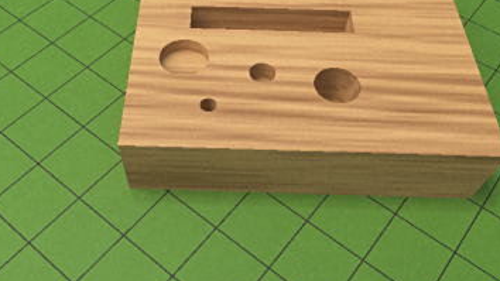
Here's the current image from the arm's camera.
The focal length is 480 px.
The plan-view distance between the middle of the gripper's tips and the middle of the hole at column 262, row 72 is 6 inches.
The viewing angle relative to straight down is 36°.
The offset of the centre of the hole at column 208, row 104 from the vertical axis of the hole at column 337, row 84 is 3 inches.
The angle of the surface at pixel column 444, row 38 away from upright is 90°.
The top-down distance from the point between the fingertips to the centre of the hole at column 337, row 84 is 6 inches.
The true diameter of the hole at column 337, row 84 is 1 inch.
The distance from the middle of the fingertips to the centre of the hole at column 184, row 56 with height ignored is 6 inches.
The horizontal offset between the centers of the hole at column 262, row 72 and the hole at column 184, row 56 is 2 inches.
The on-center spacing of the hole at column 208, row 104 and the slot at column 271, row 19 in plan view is 3 inches.
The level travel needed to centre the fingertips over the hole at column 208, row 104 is 5 inches.
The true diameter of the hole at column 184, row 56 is 1 inch.
